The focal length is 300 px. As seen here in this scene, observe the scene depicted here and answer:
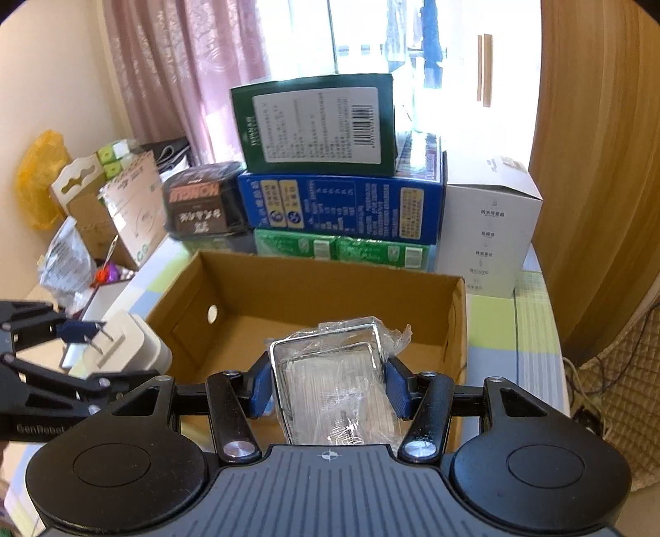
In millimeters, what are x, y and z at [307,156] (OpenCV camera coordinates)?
(-24, -149, 338)

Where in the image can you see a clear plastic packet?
(333, 383)

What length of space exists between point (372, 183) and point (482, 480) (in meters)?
0.331

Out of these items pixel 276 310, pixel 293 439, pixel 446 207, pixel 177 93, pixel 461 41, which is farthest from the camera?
pixel 177 93

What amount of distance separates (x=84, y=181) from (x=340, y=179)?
51.79 inches

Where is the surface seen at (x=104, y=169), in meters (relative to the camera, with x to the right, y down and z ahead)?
(-0.987, -0.510, 1.033)

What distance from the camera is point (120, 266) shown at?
1.003 m

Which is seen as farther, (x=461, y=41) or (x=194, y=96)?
(x=194, y=96)

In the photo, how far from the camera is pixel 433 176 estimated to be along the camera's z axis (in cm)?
32.4

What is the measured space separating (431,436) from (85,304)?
111.3 centimetres

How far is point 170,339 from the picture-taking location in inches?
13.00

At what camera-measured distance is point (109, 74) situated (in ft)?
3.608

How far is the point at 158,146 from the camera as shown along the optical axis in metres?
1.248

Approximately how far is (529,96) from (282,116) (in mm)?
394

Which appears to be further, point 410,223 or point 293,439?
point 410,223

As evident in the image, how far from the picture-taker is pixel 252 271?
364 millimetres

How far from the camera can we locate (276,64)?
1009 millimetres

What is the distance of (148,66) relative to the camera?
1020 millimetres
